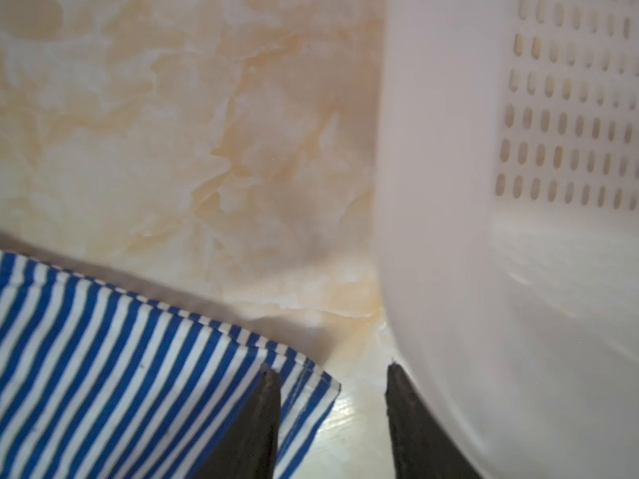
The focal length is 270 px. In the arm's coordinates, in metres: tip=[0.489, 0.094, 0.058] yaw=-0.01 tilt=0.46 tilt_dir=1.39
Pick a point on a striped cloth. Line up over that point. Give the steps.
Striped cloth: pixel (107, 383)
Where the gripper would land: (329, 337)
Offset right in the image ≈ -0.105 m
Offset up in the image ≈ -0.017 m
Image right, in the arm's axes = (cos(yaw), sin(yaw)) = (cos(-0.01), sin(-0.01)) = (1.000, -0.010)
Image up, in the arm's axes = (-sin(yaw), cos(yaw)) = (0.010, 1.000)
Move = offset right * image right + offset up * image up = -0.105 * (1.000, -0.010) + (-0.017) * (0.010, 1.000) = (-0.105, -0.016) m
Goal = tip + move = (0.489, 0.094) + (-0.105, -0.016) = (0.384, 0.078) m
Distance to move = sqrt((-0.105)^2 + (-0.016)^2) = 0.106 m
Lined up before the move (within 0.02 m)? 0.106 >= 0.02, so no
